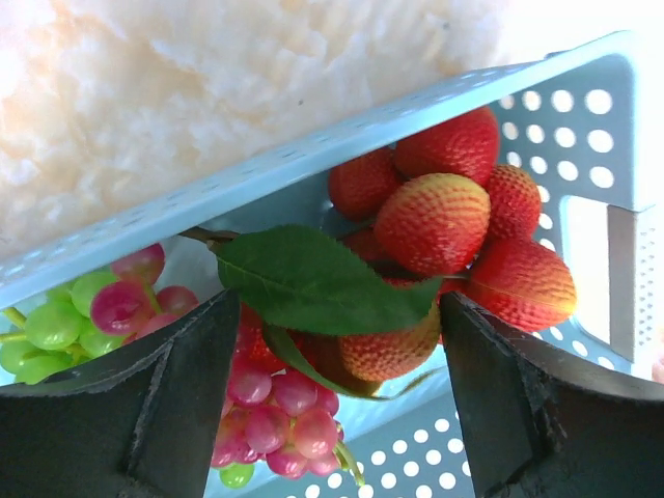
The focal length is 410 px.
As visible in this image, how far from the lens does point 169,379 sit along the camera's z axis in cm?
9.0

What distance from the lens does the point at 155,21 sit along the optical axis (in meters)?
0.155

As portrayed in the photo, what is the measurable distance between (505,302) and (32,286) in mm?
145

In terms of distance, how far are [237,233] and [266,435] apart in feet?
0.288

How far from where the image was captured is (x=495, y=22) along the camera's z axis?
0.192 metres

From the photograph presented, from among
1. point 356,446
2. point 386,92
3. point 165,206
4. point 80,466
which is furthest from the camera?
point 356,446

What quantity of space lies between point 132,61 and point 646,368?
261mm

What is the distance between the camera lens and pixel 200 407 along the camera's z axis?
0.110 metres

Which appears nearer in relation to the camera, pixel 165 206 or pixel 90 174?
pixel 165 206

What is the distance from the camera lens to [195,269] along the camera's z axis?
0.195 meters

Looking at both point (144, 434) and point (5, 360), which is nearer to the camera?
point (144, 434)

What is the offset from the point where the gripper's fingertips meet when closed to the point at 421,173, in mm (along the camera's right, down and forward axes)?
(32, -49, 8)

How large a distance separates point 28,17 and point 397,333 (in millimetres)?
173

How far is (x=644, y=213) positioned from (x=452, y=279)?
0.243 ft

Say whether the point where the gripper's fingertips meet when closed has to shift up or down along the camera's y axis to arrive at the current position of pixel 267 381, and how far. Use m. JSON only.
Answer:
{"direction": "down", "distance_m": 0.033}

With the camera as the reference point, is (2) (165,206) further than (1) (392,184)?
No

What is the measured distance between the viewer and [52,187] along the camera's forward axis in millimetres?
166

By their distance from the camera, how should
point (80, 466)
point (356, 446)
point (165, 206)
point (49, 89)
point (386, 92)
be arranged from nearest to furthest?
point (80, 466) → point (165, 206) → point (49, 89) → point (386, 92) → point (356, 446)

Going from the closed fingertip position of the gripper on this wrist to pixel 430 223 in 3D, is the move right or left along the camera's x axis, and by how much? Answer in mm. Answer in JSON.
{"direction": "right", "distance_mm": 31}

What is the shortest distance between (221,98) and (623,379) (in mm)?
167

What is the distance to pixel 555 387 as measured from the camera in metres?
0.069

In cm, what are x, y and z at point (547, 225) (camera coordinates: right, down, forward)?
(10.2, -1.2, 19.5)

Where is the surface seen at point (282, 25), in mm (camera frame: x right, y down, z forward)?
(-23, -94, 168)

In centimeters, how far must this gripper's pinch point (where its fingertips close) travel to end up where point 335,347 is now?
1.8

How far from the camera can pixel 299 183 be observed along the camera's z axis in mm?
193

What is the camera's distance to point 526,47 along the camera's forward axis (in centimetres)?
20.1

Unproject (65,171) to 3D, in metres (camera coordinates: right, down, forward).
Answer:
(-0.112, -0.032, 0.166)
